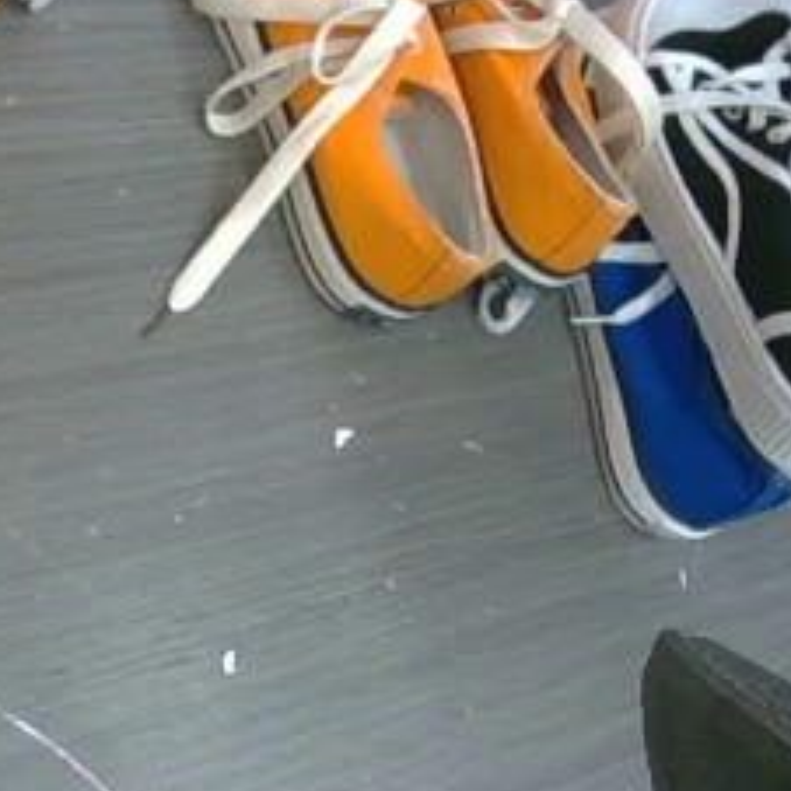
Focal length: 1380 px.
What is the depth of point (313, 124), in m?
0.537
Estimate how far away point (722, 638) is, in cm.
63.4
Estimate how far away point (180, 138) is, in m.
0.557
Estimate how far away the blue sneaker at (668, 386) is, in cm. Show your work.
Physical size: about 5.8 cm
Edges: (595, 429), (710, 362)
Size in the image = sqrt((710 - 595)^2 + (429 - 362)^2) = 133 px
Depth = focal length * physical size / size in the image = 1380 * 5.8 / 133 = 60.2 cm
